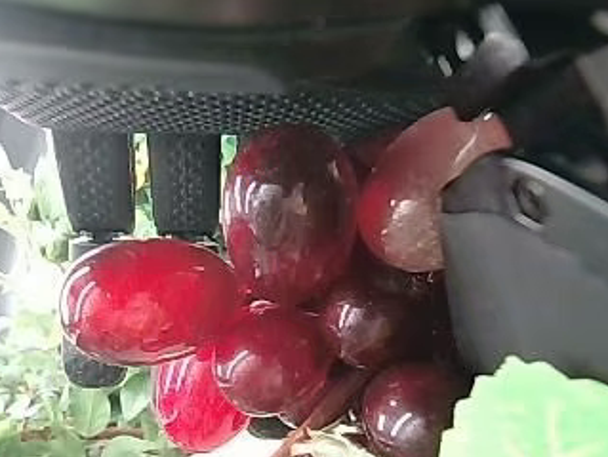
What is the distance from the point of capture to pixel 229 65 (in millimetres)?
61

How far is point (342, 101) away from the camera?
0.108 meters

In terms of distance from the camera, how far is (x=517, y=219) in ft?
0.216

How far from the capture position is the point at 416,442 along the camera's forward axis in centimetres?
10.3

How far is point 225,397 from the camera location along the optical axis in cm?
11.6

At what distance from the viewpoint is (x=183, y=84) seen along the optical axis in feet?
0.215

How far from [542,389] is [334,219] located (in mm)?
56

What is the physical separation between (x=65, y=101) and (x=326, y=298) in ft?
0.200

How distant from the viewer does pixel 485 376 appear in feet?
0.251

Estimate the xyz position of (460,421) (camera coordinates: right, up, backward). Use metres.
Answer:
(0.019, -0.024, -0.071)

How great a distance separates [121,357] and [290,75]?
0.072m

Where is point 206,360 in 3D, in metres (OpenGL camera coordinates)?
(-0.021, -0.029, -0.123)

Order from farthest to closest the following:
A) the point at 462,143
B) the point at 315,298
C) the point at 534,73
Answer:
the point at 315,298, the point at 462,143, the point at 534,73

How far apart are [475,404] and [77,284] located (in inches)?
3.00

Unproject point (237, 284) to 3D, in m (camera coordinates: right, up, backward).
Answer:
(-0.014, -0.012, -0.121)

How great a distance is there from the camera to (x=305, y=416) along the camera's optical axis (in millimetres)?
116

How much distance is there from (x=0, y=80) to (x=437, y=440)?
8.8 cm

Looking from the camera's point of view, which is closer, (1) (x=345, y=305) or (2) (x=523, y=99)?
(2) (x=523, y=99)

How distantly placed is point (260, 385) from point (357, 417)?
0.021 m

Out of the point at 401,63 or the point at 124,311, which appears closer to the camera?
the point at 401,63

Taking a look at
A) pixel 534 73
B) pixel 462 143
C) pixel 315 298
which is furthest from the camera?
pixel 315 298

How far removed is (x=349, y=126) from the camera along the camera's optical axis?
0.383 feet

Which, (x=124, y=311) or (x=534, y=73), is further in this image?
(x=124, y=311)
